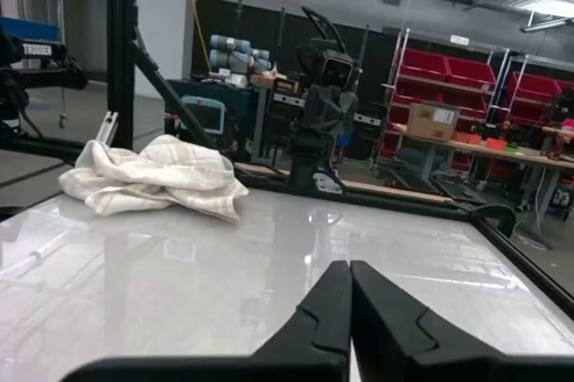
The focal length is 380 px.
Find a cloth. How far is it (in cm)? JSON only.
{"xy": [119, 179], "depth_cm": 54.4}
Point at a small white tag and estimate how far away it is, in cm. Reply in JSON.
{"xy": [456, 40], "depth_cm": 349.1}
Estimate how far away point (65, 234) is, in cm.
44.8
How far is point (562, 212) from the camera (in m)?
3.492
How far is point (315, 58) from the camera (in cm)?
61.2
